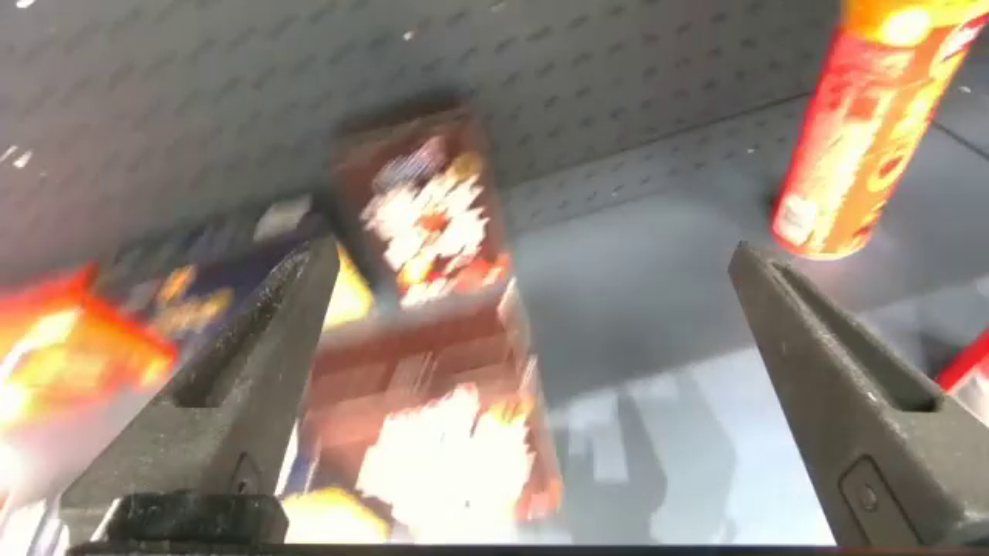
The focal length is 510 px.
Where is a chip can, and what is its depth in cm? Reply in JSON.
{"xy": [850, 132], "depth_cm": 29.8}
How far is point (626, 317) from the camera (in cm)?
36.8
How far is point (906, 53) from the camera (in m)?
0.259
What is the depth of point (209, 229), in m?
0.354
